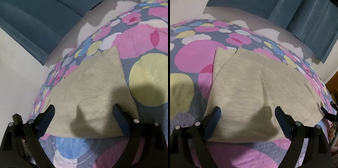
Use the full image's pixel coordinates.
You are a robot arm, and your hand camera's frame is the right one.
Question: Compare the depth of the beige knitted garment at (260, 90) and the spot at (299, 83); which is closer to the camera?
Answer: the beige knitted garment at (260, 90)

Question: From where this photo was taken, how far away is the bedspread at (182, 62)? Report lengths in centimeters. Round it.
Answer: ~12 centimeters

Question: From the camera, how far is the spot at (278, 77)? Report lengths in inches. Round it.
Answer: ~9 inches

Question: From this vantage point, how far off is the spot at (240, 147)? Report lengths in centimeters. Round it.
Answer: ~8 centimeters

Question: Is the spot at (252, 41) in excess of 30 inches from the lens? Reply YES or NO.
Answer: NO

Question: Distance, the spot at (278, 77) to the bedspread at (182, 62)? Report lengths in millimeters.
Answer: ~263 millimeters

